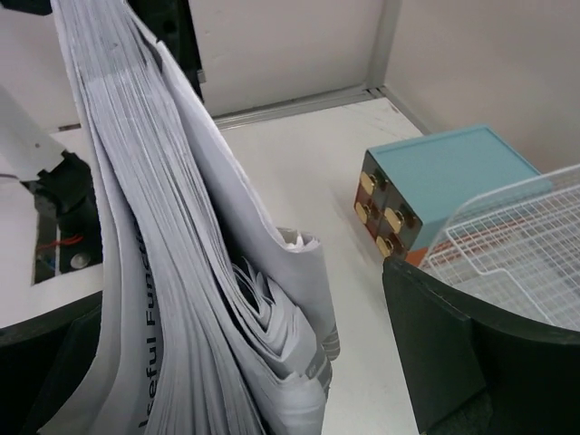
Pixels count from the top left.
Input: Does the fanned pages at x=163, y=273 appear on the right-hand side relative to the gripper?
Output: no
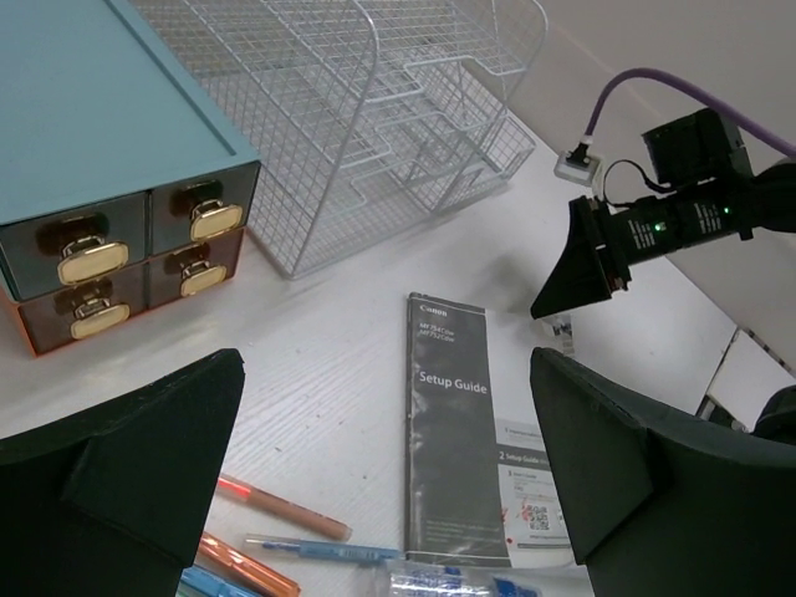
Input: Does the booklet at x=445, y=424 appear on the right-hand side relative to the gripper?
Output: yes
